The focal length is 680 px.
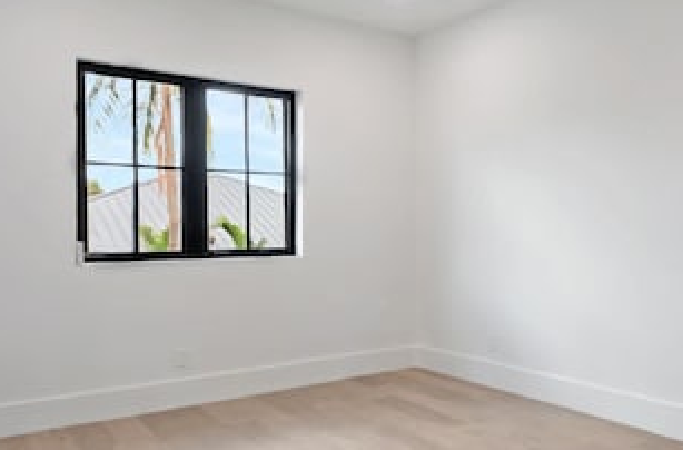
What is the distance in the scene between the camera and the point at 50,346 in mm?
4247

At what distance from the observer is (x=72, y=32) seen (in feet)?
14.2

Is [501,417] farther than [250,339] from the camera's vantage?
No

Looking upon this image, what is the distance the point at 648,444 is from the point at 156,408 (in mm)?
2922

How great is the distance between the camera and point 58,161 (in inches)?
169

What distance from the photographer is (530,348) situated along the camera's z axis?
14.3ft

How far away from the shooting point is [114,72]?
457 cm

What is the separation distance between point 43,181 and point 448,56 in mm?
2796

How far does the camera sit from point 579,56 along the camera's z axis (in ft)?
13.1

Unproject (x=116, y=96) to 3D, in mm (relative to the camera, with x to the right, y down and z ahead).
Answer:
(-1330, -790, 4599)

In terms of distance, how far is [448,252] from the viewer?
515 cm

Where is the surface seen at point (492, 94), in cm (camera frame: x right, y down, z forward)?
(108, -93, 471)

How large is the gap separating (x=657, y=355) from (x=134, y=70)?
359cm

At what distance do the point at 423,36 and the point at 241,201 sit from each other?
6.35 feet

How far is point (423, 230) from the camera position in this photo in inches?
213

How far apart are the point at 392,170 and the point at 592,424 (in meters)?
2.55

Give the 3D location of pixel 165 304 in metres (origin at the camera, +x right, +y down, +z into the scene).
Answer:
(-1.05, 0.49, 4.58)

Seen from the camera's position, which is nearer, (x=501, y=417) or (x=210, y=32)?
(x=501, y=417)

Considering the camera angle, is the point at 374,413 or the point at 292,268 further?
the point at 292,268

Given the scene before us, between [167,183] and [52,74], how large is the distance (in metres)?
0.90

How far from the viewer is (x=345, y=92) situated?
522cm
